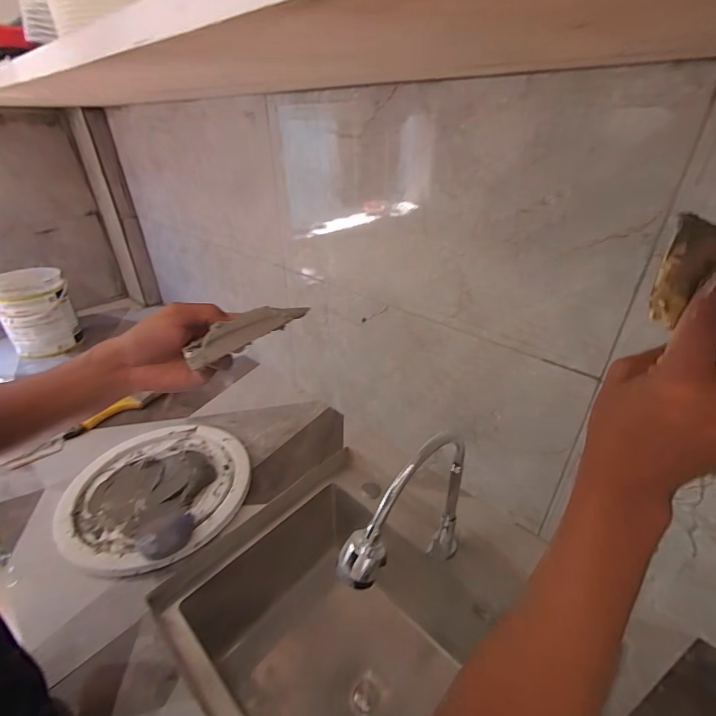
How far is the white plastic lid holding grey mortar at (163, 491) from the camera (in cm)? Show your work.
Edges: (55, 546), (247, 450)
Actual size ~ 37.5 cm
Size in the image = sqrt((247 - 55)**2 + (546 - 450)**2) = 215 px
Focal length ~ 380 px
Distance from the camera = focal length * actual size / size in the image = 380 * 37.5 / 215 = 66.3 cm
